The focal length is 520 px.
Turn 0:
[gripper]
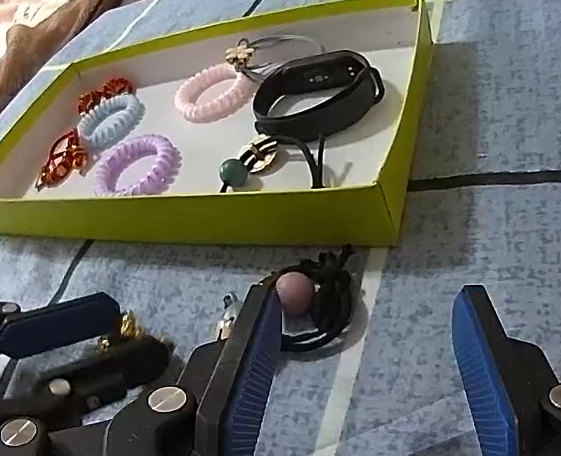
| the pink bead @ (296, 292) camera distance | 17.6 cm. |
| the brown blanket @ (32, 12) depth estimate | 105.1 cm. |
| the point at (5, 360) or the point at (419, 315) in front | The point at (419, 315). |
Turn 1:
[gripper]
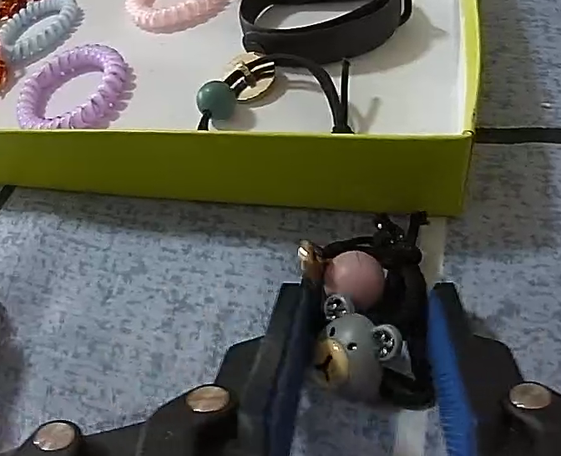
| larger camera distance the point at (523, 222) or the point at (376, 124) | The point at (376, 124). |
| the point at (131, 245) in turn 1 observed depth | 15.3 cm. |
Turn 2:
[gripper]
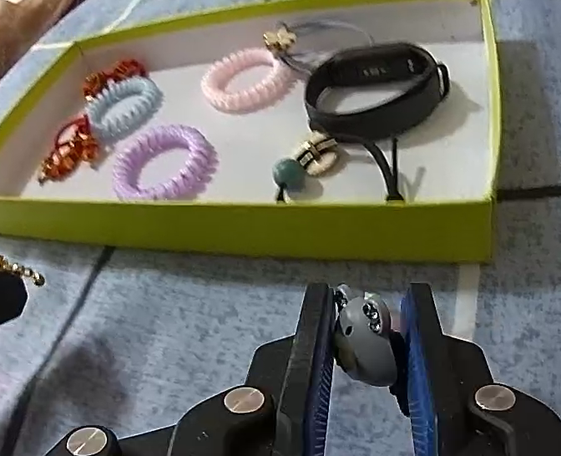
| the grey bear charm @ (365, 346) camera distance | 10.6 cm. |
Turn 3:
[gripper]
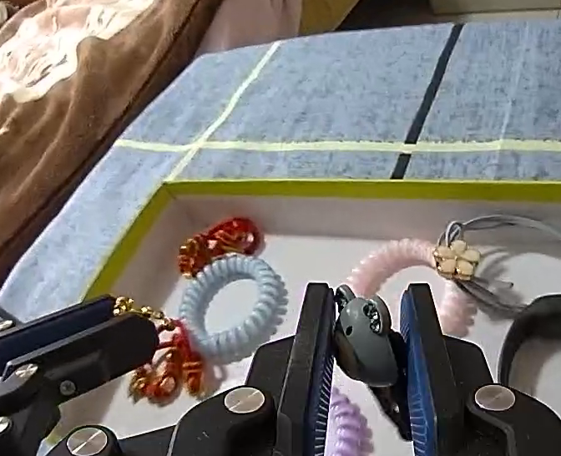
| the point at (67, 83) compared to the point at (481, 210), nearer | The point at (481, 210). |
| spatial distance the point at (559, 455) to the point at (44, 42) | 135.0 cm. |
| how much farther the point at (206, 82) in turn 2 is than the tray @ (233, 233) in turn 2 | 9.0 cm. |
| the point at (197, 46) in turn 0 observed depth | 32.3 cm. |
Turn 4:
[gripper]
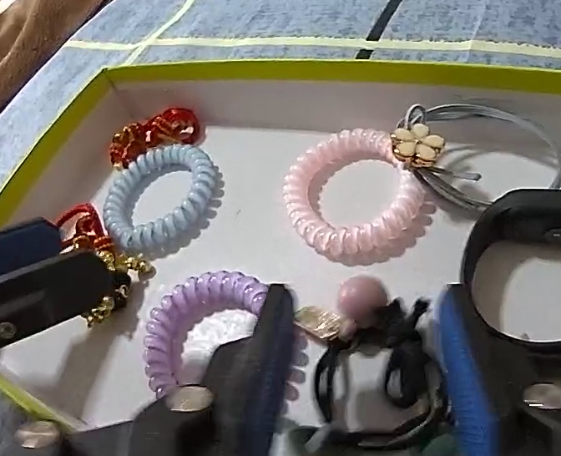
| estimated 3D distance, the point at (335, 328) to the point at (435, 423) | 4.3 cm. |
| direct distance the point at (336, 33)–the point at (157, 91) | 9.5 cm. |
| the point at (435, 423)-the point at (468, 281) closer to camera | The point at (435, 423). |
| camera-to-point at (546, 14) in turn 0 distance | 24.6 cm. |
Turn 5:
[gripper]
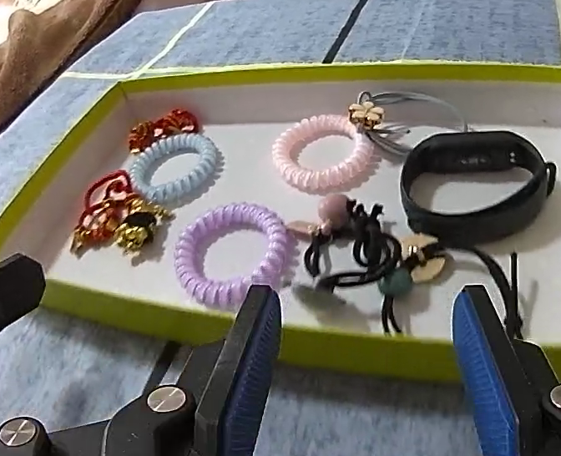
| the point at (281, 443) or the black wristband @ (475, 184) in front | The point at (281, 443). |
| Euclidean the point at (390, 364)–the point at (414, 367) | 0.8 cm. |
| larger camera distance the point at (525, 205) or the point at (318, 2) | The point at (318, 2). |
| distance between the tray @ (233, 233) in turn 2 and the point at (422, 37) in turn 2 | 15.4 cm. |
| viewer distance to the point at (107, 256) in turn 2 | 22.4 cm. |
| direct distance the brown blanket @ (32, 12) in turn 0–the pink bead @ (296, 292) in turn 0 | 118.5 cm. |
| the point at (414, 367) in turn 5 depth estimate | 15.3 cm. |
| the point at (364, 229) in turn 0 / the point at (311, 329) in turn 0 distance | 4.0 cm. |
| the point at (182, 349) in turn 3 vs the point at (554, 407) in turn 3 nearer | The point at (554, 407) in turn 3. |
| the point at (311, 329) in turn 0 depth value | 17.7 cm. |
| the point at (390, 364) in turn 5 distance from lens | 15.5 cm. |
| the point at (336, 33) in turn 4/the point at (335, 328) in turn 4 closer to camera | The point at (335, 328) in turn 4. |
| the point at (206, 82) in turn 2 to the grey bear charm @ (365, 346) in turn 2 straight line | 20.8 cm. |
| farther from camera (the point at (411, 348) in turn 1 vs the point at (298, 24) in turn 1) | The point at (298, 24) in turn 1. |
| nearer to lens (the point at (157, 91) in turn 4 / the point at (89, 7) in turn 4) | The point at (157, 91) in turn 4. |
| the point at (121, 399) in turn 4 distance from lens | 16.4 cm. |
